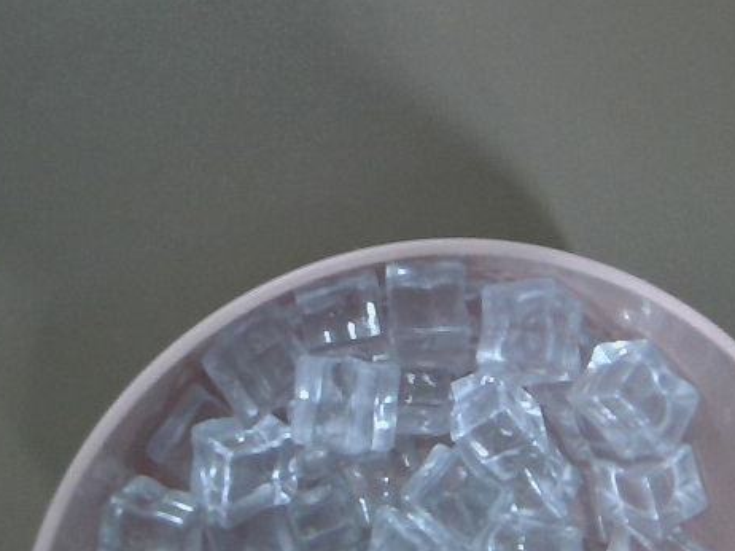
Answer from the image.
Before I do anything, I need to know how wide the ice near (347, 395) is. I need it in cm. Leave out the unit.
2.8
What's the camera depth reading for the ice near (347, 395), in cm? Leave out the unit.
19.6
